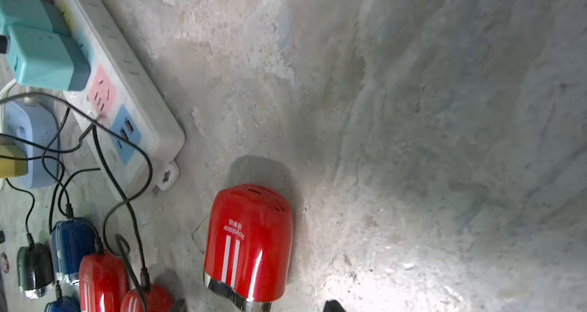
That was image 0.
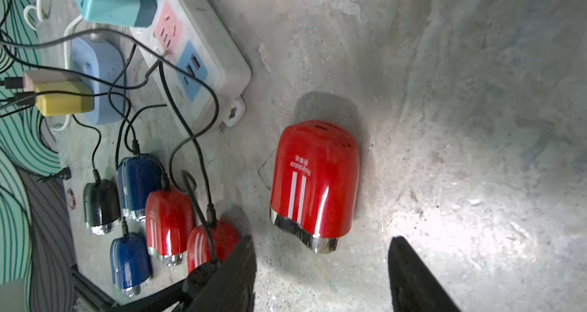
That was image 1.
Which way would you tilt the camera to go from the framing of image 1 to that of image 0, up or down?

Up.

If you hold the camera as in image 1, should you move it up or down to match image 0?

Up.

